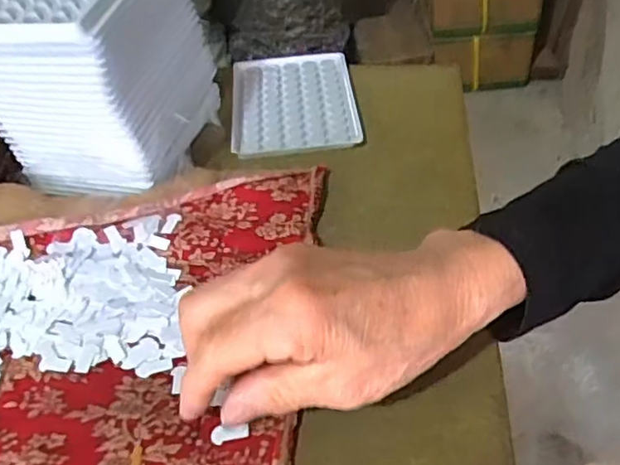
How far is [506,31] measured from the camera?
5.795ft

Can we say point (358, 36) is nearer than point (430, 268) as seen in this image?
No

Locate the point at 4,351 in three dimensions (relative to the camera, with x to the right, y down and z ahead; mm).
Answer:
(-160, 62, 330)

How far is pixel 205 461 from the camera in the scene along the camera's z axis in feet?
0.909

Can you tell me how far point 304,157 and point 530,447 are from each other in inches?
19.90

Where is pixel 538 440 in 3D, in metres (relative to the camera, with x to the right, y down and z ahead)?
(0.276, 0.251, 0.740)

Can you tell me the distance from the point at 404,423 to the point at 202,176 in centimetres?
21.3

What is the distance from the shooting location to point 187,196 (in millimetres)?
391

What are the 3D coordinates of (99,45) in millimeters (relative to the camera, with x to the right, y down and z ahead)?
(-111, -99, 330)

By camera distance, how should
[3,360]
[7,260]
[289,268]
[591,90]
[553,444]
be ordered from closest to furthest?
[289,268] → [3,360] → [7,260] → [553,444] → [591,90]

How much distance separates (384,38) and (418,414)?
5.203 feet

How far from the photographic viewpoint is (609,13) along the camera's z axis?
1280 mm

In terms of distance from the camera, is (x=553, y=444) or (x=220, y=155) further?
(x=553, y=444)

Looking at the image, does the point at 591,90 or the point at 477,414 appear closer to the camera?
the point at 477,414

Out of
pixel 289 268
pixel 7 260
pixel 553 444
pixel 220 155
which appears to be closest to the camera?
pixel 289 268

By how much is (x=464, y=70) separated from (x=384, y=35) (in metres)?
0.292

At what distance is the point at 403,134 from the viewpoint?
447 millimetres

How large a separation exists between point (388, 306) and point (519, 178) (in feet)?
3.895

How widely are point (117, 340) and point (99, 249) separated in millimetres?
64

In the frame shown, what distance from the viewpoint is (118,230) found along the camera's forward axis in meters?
0.377

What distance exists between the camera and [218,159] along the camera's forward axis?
43.6 centimetres

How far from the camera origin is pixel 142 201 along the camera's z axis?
39.0cm

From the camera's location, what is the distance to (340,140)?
450 millimetres
